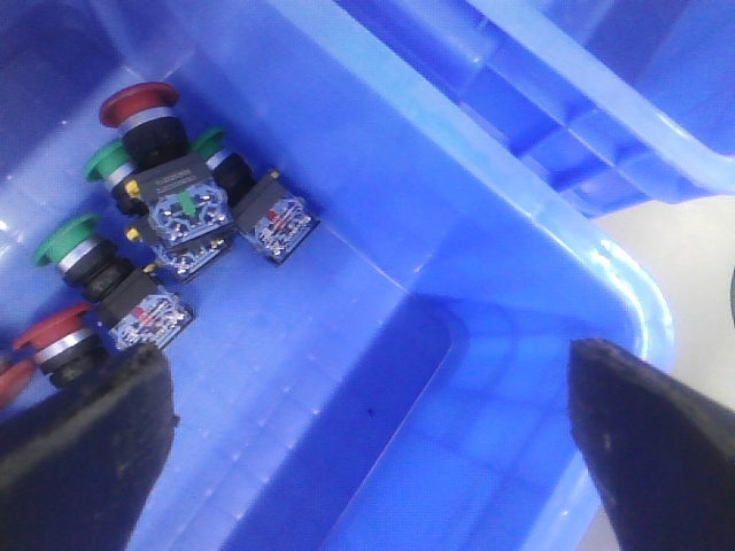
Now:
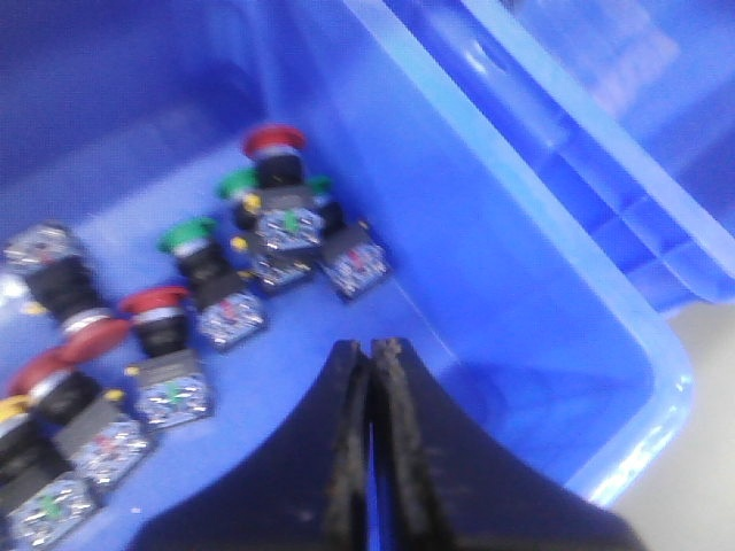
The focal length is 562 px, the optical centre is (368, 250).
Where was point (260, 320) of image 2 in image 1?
[184, 316]
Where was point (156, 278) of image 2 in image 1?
[49, 294]
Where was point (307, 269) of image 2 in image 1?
[223, 243]
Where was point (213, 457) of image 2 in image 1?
[178, 467]
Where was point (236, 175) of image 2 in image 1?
[103, 151]
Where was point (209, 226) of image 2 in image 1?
[91, 223]
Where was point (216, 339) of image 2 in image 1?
hidden
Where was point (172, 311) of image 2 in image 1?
[80, 336]
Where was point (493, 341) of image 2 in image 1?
[445, 278]
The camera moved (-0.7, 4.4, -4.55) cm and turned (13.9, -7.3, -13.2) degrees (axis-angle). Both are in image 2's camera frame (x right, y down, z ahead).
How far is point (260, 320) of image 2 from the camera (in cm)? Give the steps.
In image 1: (184, 316)
Lens distortion: small
Corrected for the turn = (184, 316) rotated by (-13.9, 7.3, 13.2) degrees = (227, 418)
Disparity in y = 418 - 320 = 98 px
Pixels from centre = 418 - 250 = 168 px
Depth = (focal length * move down - pixels from centre * move ahead) / disparity = (562 * 4.4 - 168 * (-4.55)) / 98 = (2472.8 - (-764.4)) / 98 = 3237.2 / 98 = 33.0 cm
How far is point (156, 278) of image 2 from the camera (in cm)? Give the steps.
In image 1: (49, 294)
Lens distortion: small
Corrected for the turn = (49, 294) rotated by (-13.9, 7.3, 13.2) degrees = (112, 363)
Disparity in y = 363 - 278 = 85 px
Pixels from centre = 363 - 250 = 113 px
Depth = (focal length * move down - pixels from centre * move ahead) / disparity = (562 * 4.4 - 113 * (-4.55)) / 85 = (2472.8 - (-514.15)) / 85 = 2986.95 / 85 = 35.1 cm
